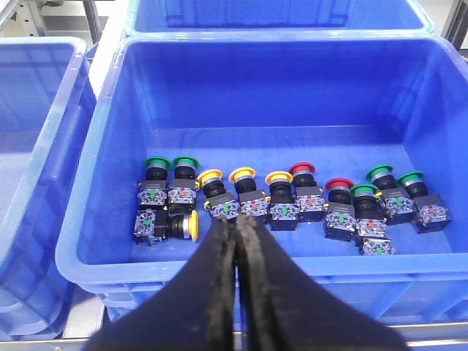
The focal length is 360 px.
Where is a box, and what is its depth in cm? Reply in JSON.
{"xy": [171, 17], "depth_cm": 76.7}
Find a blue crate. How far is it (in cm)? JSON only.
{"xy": [59, 110], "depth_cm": 37.4}
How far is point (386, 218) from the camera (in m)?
0.463
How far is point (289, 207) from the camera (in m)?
0.454
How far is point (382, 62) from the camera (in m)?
0.496
